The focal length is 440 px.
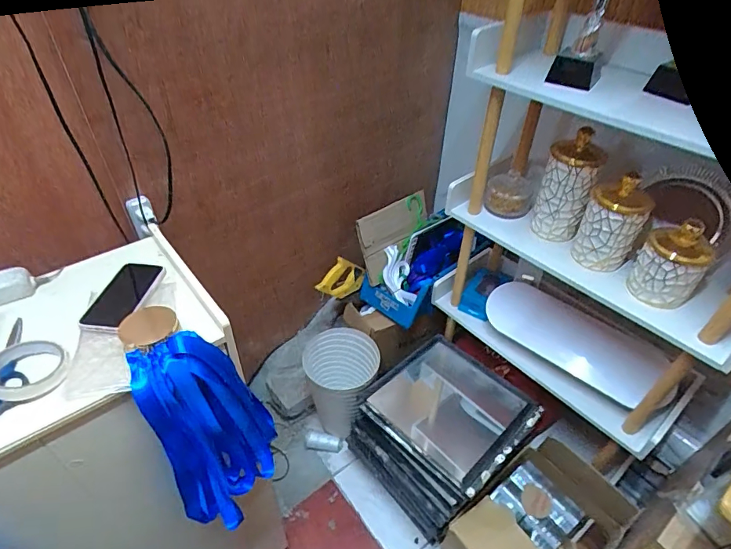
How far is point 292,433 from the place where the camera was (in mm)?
1458

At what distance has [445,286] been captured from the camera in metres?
1.274

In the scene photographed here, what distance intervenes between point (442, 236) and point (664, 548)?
3.103 ft

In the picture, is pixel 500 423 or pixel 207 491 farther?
pixel 500 423

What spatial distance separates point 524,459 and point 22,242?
1.239 meters

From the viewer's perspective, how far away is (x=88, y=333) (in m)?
0.618

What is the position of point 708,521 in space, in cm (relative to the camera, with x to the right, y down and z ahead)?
(54.9, 39.5, 70.1)

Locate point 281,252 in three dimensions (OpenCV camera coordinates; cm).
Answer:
(-26.3, -6.7, 136.8)

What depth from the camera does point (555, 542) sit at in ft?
3.575

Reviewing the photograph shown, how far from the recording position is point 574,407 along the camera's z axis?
109.2 cm

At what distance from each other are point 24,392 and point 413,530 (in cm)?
103.4

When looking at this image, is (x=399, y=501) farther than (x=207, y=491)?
Yes

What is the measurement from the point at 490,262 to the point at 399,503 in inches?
28.69

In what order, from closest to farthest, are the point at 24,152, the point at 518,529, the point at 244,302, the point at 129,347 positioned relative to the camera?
the point at 129,347 → the point at 24,152 → the point at 518,529 → the point at 244,302

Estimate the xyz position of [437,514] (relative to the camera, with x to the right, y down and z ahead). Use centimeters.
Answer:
(17.3, 58.1, 105.9)

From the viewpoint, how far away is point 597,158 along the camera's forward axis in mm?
862

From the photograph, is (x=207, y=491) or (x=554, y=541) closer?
(x=207, y=491)

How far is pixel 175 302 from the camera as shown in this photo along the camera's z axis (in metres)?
0.696

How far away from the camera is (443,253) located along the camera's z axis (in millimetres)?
1430

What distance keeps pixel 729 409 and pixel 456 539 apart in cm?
72.4

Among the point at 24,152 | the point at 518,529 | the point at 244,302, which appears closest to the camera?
the point at 24,152

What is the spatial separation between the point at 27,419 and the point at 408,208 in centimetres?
110.4

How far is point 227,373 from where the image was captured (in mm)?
632
